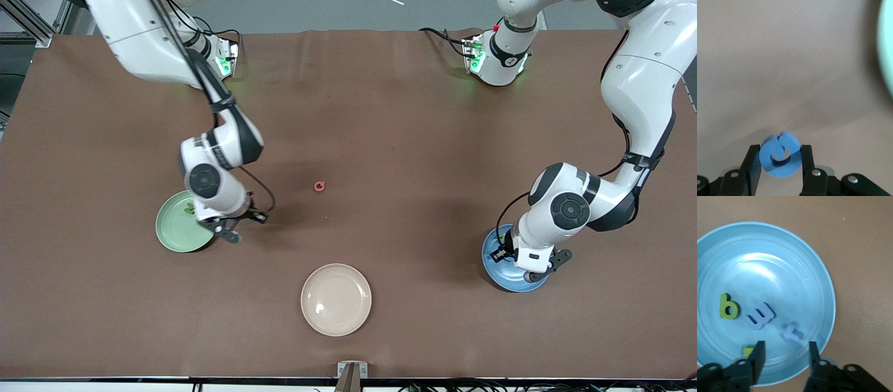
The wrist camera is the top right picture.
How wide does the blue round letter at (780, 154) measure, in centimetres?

Around 3.0 cm.

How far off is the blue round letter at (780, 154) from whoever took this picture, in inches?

Around 5.8 in.

